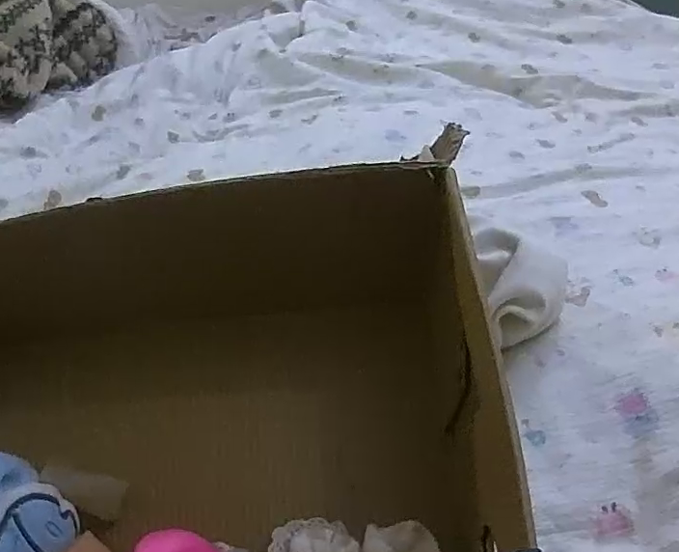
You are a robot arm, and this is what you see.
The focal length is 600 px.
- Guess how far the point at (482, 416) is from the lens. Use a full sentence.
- The estimated depth of the point at (482, 416) from the camera is 8.5 inches.
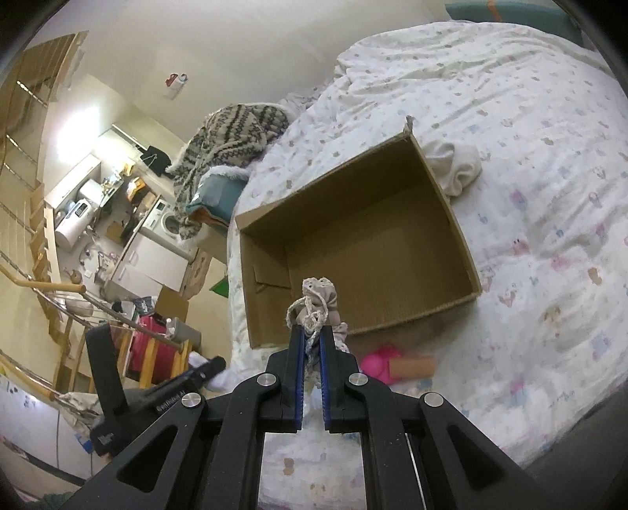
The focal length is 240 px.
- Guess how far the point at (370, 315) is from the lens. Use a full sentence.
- The estimated depth of the point at (370, 315) from the camera is 12.6 inches.
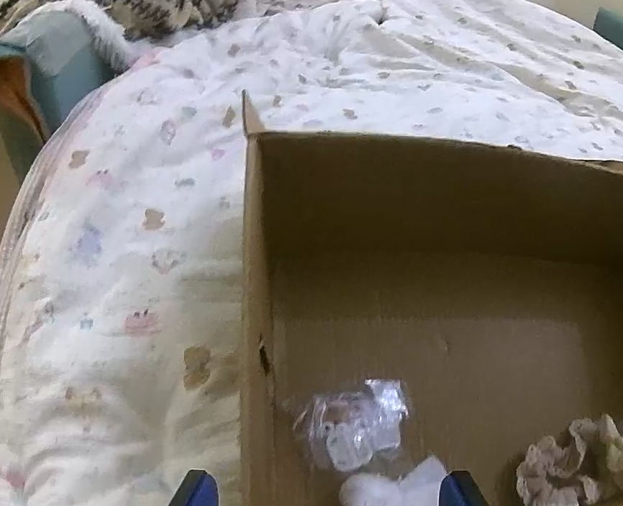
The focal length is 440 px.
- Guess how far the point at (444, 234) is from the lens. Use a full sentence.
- The estimated depth of the point at (444, 234) from the camera is 10.6 inches.
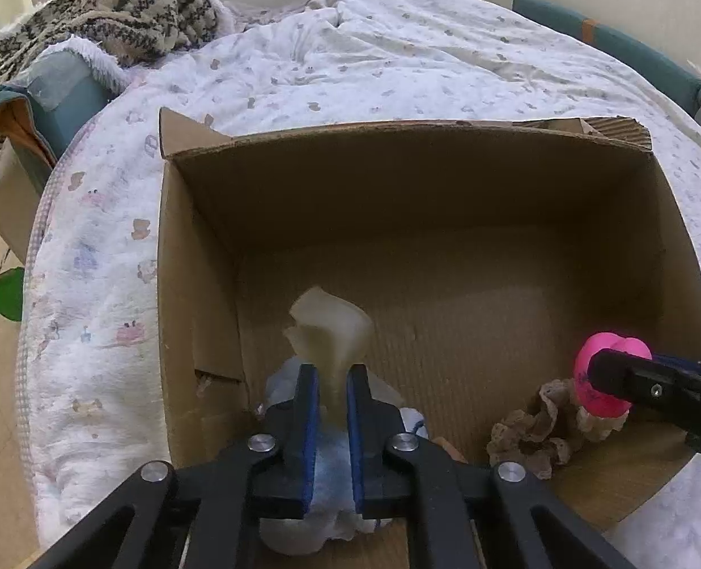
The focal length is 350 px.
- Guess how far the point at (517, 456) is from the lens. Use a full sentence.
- The estimated depth of the point at (517, 456) from the camera is 7.0 inches.
